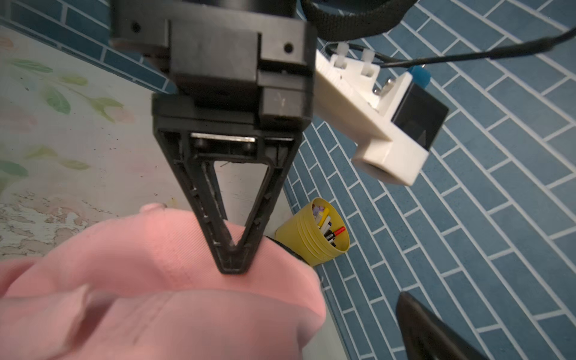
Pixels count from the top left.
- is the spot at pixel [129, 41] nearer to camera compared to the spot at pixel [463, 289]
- Yes.
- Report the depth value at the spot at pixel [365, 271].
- 49.9 cm.
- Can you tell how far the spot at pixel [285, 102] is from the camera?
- 7.7 cm.
